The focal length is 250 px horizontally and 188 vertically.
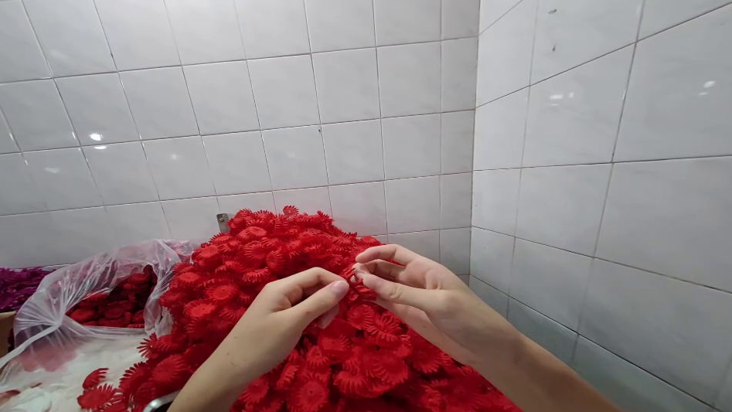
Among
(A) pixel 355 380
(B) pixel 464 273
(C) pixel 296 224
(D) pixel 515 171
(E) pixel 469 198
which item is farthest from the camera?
(B) pixel 464 273

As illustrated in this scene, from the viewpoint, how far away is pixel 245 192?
59.8cm

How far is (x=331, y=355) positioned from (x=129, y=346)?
406 mm

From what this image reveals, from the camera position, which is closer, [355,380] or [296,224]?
[355,380]

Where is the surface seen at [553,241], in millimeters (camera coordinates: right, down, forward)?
(352, 97, 575)

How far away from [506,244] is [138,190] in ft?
3.12

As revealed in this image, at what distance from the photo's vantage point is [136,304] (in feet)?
1.34

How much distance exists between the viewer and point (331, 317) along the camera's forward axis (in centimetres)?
17.2

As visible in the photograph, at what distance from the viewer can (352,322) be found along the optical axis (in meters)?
0.31

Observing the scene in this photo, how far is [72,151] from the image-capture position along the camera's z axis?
46.7 cm

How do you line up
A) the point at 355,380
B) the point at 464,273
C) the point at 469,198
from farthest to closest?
the point at 464,273
the point at 469,198
the point at 355,380

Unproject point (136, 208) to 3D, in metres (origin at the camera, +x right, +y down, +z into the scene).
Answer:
(-0.615, 0.004, 0.537)

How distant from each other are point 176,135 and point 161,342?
0.58 m

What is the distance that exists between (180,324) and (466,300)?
407 mm

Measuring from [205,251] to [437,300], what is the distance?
360 millimetres

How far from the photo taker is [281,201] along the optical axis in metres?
0.62

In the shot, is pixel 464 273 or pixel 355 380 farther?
pixel 464 273

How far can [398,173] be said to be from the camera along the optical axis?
2.258ft

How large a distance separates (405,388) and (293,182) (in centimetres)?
55.1

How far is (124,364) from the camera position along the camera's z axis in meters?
0.30

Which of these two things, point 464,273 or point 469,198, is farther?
point 464,273

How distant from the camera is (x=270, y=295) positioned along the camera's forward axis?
155 millimetres

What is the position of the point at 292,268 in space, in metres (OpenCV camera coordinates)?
(-0.112, 0.125, 0.349)
